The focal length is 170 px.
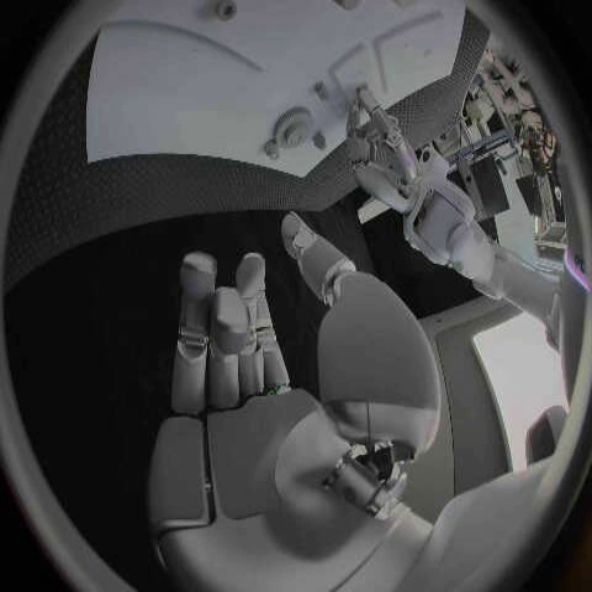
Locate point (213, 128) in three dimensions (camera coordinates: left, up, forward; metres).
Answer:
(0.088, 0.150, 0.138)

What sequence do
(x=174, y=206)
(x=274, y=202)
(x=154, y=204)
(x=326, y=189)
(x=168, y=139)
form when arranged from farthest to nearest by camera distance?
(x=326, y=189) > (x=274, y=202) > (x=174, y=206) > (x=154, y=204) > (x=168, y=139)

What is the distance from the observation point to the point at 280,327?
0.728m

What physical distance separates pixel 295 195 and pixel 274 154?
25.0 centimetres

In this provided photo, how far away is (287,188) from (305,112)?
21.8 centimetres

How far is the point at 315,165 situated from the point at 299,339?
24.15 inches

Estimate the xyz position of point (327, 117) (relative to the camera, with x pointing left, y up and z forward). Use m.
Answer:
(-0.056, 0.226, 0.203)

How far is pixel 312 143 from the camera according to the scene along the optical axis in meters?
0.255

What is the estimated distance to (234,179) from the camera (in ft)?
0.814

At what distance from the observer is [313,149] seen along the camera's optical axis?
0.276m

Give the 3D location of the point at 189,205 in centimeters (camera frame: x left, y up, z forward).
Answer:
(17.4, 12.2, 23.4)

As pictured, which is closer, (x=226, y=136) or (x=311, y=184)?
(x=226, y=136)

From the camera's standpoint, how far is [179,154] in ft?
0.460

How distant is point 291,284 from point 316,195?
0.395 metres

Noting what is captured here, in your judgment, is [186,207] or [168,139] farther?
[186,207]

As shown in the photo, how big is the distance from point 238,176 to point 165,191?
12.2 cm

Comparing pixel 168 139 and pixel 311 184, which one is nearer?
pixel 168 139

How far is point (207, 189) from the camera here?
0.754 feet

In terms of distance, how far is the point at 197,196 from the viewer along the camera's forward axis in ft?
0.752

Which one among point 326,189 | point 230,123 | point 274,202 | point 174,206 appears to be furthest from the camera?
point 326,189

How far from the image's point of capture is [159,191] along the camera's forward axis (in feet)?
0.541

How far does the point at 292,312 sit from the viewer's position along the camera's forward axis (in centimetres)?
80.5

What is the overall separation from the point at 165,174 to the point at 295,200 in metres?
0.393
